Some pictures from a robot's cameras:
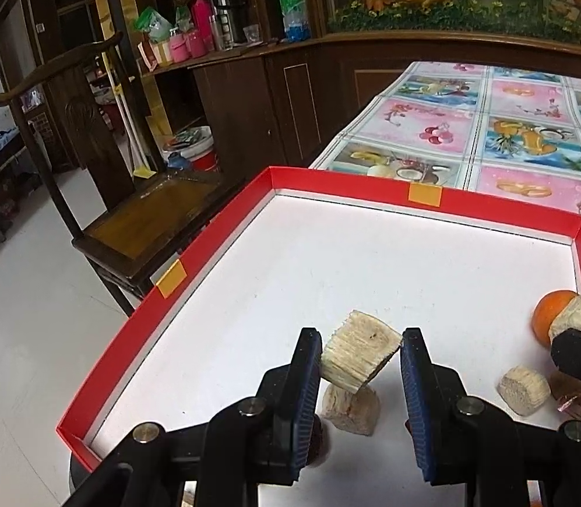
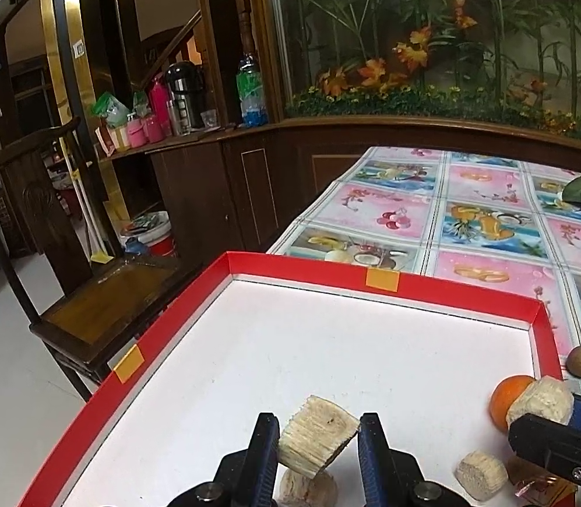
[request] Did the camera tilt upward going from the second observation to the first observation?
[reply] no
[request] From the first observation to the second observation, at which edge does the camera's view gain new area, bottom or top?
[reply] top
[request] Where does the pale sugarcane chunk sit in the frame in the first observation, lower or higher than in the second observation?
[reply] higher
